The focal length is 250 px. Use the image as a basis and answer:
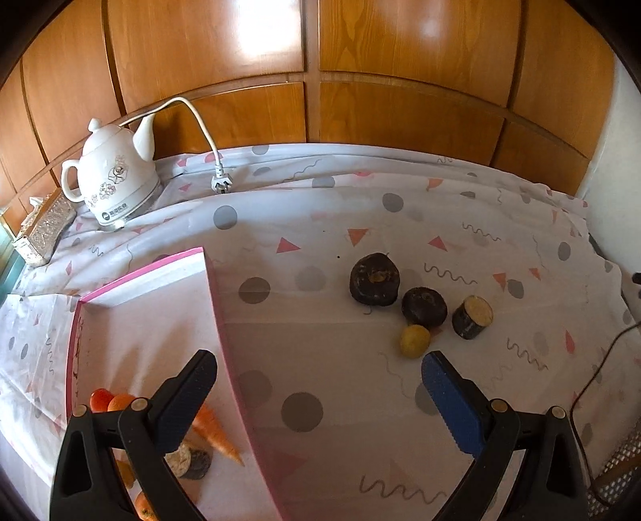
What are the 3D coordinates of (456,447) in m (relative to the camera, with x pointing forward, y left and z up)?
(0.137, -0.108, -0.132)

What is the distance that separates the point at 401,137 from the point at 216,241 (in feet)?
1.186

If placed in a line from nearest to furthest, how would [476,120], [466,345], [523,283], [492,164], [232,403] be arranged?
[232,403] → [466,345] → [523,283] → [476,120] → [492,164]

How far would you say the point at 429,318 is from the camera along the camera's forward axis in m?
0.195

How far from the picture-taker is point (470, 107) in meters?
0.306

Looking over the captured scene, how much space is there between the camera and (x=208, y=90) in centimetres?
30.2

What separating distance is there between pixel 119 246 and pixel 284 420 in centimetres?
31.5

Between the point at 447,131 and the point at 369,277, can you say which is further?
the point at 447,131

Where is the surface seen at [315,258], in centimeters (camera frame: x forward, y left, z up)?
(25.9, 0.3, 2.1)

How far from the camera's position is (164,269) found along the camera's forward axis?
220 millimetres

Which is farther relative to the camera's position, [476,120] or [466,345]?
[476,120]

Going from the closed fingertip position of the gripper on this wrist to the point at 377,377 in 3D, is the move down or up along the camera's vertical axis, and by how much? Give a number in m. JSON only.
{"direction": "down", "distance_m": 0.043}

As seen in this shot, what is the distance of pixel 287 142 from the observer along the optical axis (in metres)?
0.396

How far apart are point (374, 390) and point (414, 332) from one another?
56 mm

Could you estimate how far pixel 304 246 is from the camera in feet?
0.885

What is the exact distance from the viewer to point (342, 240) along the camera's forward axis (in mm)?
278

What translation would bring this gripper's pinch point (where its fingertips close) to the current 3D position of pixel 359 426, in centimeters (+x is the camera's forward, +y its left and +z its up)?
(2.6, -3.0, -7.3)

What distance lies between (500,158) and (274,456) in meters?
0.618

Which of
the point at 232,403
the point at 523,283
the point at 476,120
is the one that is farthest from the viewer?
the point at 476,120

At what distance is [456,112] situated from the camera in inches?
12.67

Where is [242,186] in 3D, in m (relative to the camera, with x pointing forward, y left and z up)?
(0.352, 0.118, 0.144)

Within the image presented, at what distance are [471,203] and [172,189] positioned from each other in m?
0.501

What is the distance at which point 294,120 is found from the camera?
1.186ft

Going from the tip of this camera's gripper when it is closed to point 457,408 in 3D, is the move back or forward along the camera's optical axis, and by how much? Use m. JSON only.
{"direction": "back", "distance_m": 0.062}

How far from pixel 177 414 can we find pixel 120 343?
0.198 metres

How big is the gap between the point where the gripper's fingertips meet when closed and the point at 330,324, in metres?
0.081

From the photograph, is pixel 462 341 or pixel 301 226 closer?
pixel 462 341
